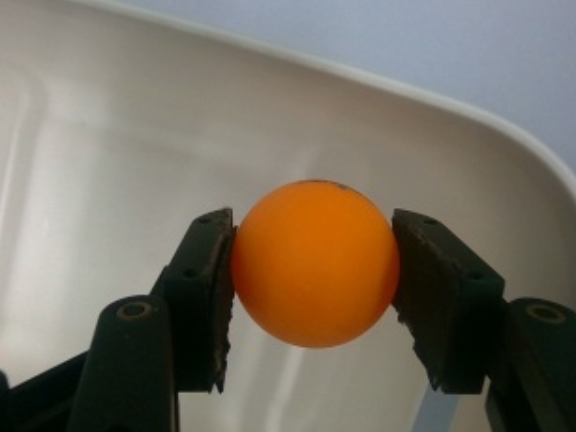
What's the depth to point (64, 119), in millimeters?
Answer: 223 millimeters
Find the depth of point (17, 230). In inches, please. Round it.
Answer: 9 inches
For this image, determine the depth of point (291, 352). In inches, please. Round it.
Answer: 9 inches
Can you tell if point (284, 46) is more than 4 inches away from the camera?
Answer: Yes
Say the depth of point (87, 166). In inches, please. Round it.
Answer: 9 inches
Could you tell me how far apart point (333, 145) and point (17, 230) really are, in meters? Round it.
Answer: 0.19 meters
